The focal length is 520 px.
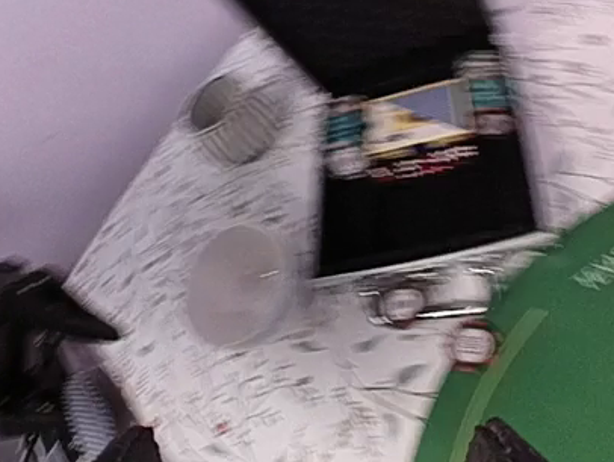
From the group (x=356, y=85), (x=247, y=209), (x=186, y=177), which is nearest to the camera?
(x=356, y=85)

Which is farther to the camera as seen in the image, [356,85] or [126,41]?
[126,41]

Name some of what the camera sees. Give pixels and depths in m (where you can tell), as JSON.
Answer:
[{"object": "grey mug", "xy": [227, 115]}, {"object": "white bowl", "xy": [238, 282], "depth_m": 0.483}]

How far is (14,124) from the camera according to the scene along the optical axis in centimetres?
63.2

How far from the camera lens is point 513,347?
350 millimetres

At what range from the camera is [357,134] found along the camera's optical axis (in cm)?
47.9

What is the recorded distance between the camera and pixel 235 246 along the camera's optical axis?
474 millimetres

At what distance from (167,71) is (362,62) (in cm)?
38.6

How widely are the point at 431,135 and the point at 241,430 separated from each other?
1.030ft

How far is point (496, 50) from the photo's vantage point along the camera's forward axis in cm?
42.3

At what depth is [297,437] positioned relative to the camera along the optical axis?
1.355 feet

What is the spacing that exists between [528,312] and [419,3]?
0.273 metres

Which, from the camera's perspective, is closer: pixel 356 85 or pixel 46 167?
pixel 356 85

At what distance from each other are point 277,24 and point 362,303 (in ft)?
0.847

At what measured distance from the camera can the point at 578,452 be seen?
0.959 feet

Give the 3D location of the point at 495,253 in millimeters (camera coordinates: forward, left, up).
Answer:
(361, -137, -18)

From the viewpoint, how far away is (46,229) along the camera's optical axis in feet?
2.375

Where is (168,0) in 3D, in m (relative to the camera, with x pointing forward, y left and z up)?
(0.704, 0.210, 0.343)
